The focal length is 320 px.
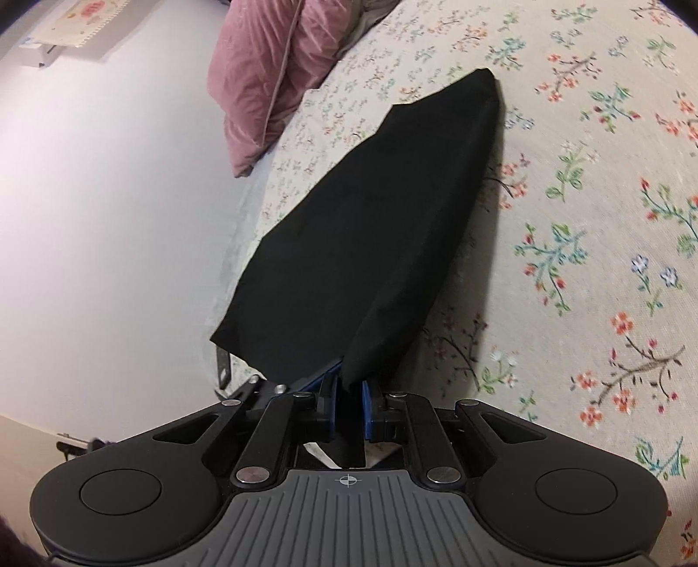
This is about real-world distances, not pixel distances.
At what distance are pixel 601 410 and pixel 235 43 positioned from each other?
957 millimetres

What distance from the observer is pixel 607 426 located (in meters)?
0.103

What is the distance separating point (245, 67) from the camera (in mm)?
633

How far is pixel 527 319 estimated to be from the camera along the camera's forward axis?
0.153 m

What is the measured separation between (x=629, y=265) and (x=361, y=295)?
19.6 centimetres

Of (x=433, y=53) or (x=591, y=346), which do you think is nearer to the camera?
(x=591, y=346)

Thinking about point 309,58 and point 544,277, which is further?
point 309,58

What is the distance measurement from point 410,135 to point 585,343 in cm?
21.5

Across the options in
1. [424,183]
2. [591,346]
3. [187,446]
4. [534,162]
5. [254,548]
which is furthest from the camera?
[424,183]

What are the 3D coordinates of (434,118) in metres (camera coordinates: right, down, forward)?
(0.064, -0.152, 0.231)

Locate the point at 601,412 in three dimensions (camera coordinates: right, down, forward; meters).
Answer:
(0.108, 0.048, 0.108)

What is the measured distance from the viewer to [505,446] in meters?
0.062

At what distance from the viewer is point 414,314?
150 millimetres

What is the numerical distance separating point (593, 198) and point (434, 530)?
0.544 feet

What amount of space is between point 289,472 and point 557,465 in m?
0.056

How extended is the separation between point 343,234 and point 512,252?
175 mm

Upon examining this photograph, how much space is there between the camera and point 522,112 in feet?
0.568

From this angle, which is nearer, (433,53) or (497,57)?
(497,57)

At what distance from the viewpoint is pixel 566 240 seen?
5.53 inches

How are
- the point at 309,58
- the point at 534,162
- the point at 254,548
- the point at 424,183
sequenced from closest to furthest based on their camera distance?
the point at 254,548 → the point at 534,162 → the point at 424,183 → the point at 309,58

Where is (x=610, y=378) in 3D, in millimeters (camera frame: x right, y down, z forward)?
(112, 33, 109)

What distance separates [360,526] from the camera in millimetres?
44

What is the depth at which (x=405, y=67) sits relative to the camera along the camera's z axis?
1.079 feet
